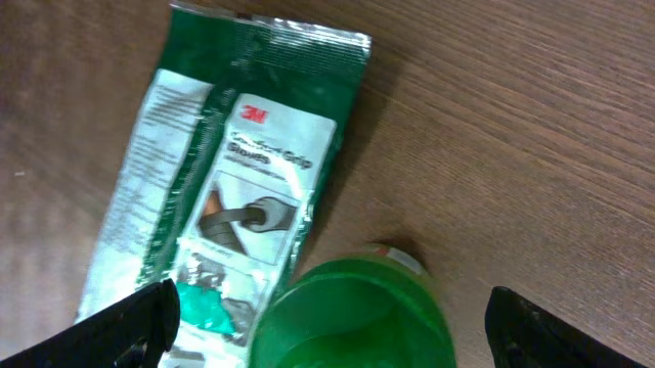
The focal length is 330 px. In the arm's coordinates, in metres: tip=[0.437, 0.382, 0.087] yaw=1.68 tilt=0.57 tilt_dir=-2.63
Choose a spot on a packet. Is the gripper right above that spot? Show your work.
Packet: pixel (235, 141)
Spot straight below the gripper: (329, 298)
Gap right in the picture: about -0.072 m
Gap up in the picture: about 0.067 m
Picture right, in the arm's axes = (cos(yaw), sin(yaw)) = (cos(1.68), sin(1.68)) = (-0.109, 0.994)
Picture up, in the arm's axes = (-sin(yaw), cos(yaw)) = (-0.994, -0.109)
Move = gap right * picture right + gap up * picture up = -0.072 * (-0.109, 0.994) + 0.067 * (-0.994, -0.109) = (-0.059, -0.079) m
New position = tip + move = (0.437, 0.382) + (-0.059, -0.079) = (0.378, 0.303) m
Length of the move = sqrt((-0.059)^2 + (-0.079)^2) = 0.099 m
Lined up (within 0.02 m)? 0.099 >= 0.02, so no
